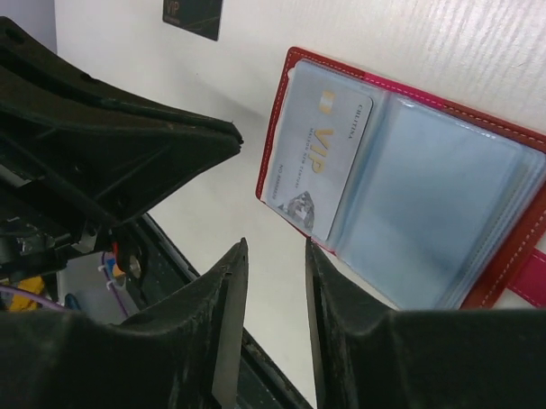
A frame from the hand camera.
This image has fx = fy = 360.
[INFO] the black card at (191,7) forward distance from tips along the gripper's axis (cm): 21
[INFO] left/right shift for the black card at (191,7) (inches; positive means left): +3
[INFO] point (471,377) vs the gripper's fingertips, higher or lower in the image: lower
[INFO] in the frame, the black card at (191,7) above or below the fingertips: above
